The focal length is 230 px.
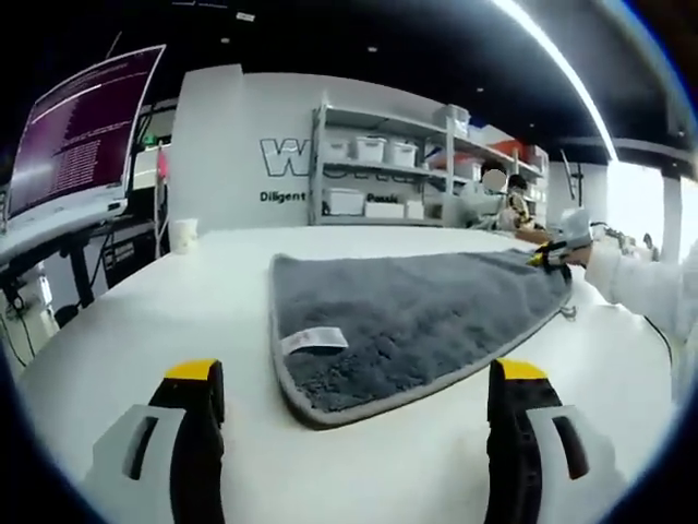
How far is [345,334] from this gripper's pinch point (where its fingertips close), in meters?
0.065

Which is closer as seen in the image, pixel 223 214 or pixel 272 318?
pixel 272 318

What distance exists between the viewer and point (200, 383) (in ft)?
0.232

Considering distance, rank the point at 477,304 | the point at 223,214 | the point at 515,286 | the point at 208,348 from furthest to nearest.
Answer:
the point at 223,214 > the point at 515,286 > the point at 477,304 > the point at 208,348

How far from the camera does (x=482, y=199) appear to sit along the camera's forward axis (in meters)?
1.460

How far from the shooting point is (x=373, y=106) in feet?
8.357

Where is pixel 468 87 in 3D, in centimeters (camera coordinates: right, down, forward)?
(164.5, -249.7, 230.9)

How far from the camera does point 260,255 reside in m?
0.478

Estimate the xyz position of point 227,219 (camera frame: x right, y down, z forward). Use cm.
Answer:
(-143.3, -47.7, 231.9)

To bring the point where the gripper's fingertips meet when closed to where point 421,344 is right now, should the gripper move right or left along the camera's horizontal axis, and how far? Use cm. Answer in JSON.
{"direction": "right", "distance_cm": 5.9}

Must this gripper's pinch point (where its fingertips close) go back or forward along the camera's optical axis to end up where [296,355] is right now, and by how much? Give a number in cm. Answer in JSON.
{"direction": "forward", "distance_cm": 3.0}

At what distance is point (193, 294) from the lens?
260 millimetres

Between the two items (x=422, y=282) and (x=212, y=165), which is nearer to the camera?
(x=422, y=282)

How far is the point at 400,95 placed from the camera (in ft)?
8.572

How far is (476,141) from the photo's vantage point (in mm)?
2554

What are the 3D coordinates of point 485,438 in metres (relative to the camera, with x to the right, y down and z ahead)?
(0.074, 0.098, 0.085)

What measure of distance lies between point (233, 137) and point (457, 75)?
9.621 feet

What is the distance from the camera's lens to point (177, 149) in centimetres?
178.4

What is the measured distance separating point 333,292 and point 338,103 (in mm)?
2952

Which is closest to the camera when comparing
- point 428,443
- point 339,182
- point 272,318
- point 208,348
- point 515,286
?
point 428,443

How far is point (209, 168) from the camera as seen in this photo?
205.7cm

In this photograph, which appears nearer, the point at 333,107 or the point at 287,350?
the point at 287,350

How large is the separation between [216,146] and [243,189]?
625mm

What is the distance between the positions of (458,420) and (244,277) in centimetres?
33.8

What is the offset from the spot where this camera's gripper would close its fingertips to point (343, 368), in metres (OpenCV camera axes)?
(-0.005, 0.022, 0.023)

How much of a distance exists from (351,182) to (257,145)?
1.227 m

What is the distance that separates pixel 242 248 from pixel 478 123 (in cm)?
446.8
